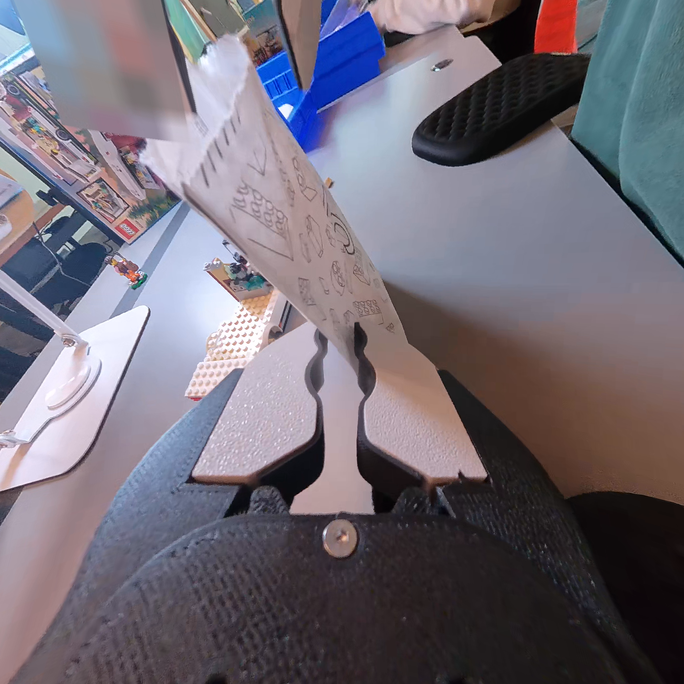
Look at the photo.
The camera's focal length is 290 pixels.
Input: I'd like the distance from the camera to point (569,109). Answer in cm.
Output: 29.2 cm
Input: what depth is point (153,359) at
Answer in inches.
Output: 13.0 in
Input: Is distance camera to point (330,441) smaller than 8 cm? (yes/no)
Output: no
